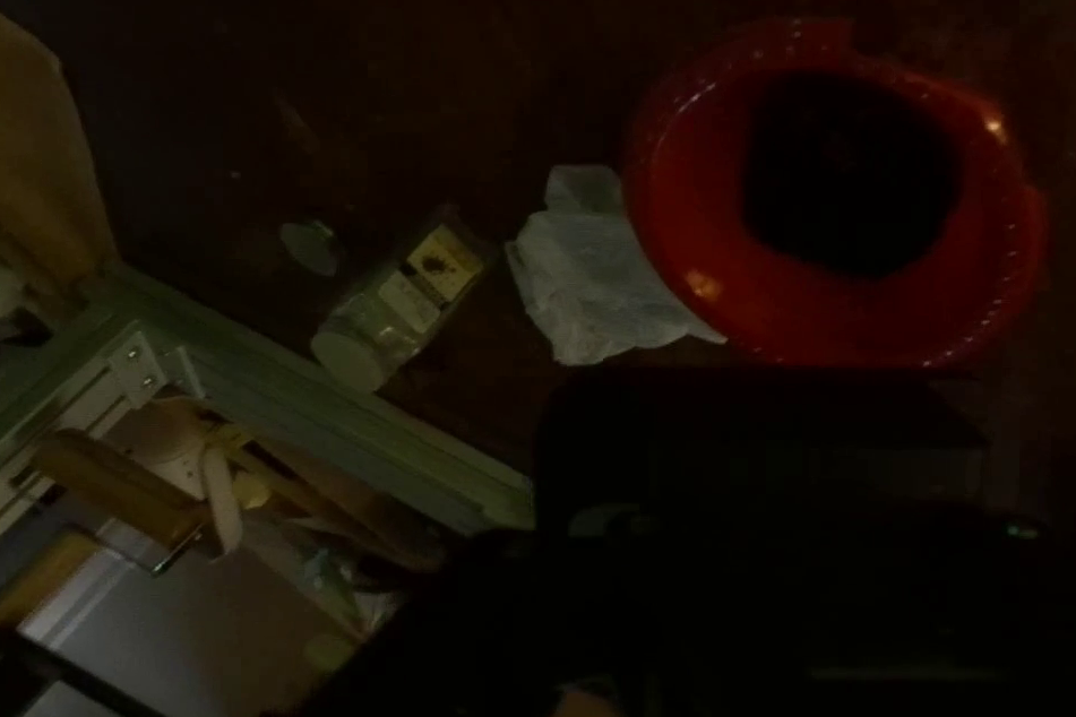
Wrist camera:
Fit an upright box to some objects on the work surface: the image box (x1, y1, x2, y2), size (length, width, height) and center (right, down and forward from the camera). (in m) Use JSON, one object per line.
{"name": "red plastic bowl", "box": [623, 19, 1045, 369], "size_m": [0.139, 0.138, 0.056], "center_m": [0.106, -0.063, 0.298]}

